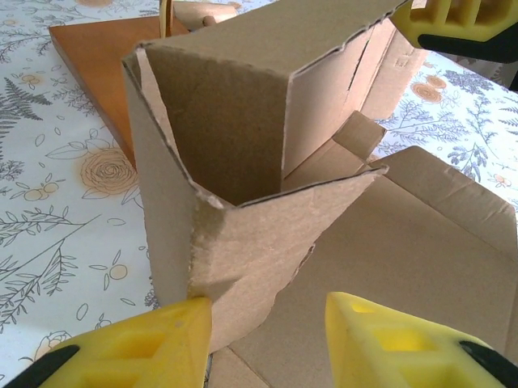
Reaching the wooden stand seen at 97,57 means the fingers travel 14 cm left, 6 cm up and 22 cm forward.
